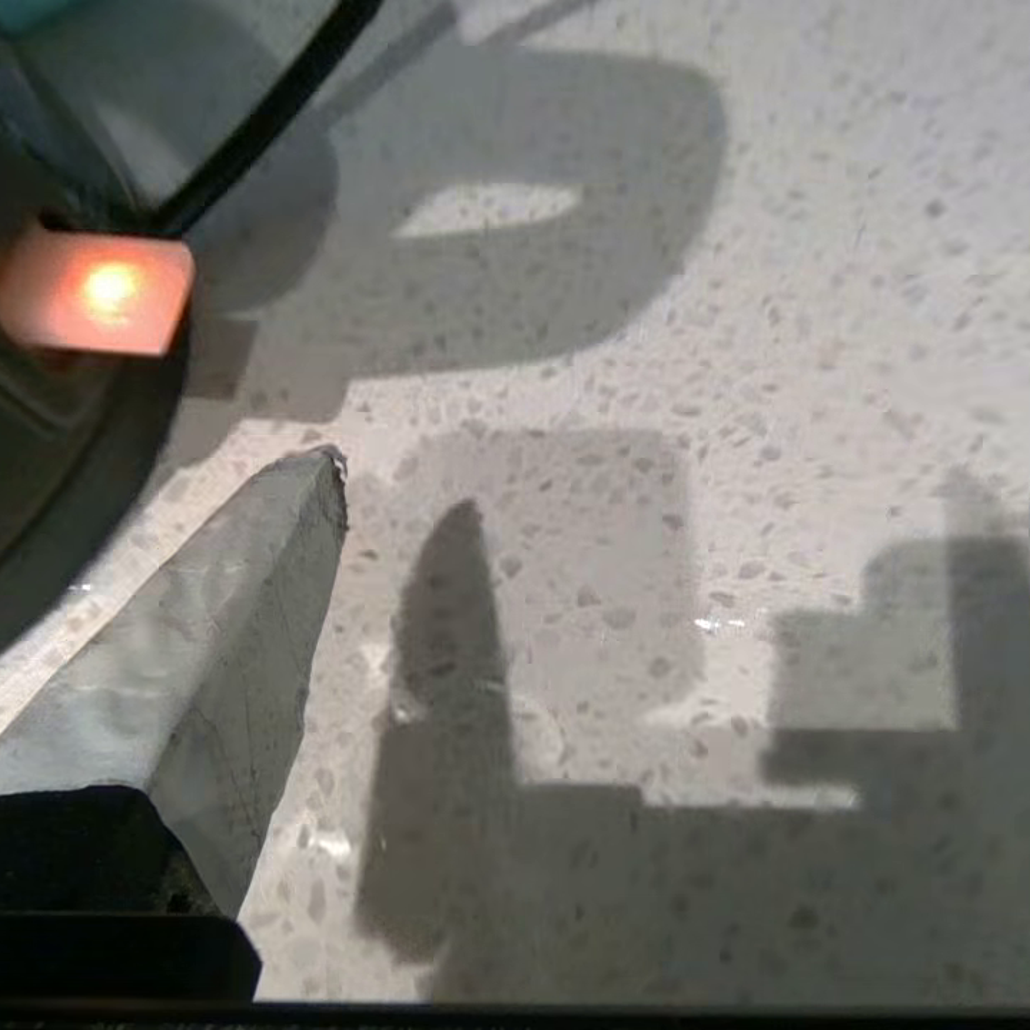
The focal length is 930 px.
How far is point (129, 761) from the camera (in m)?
0.077
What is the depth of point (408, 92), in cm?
21.1
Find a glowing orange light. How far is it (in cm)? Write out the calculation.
Position in the image: (95, 295)
Edge pixels: (0, 282), (185, 302)
Span in the image = √((185 - 0)² + (302 - 282)²) = 186 px
Real span ≈ 2.6 cm
Distance from the camera = focal length · real span / span in the image = 930 · 2.6 / 186 = 13.0 cm
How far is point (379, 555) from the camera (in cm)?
16.3
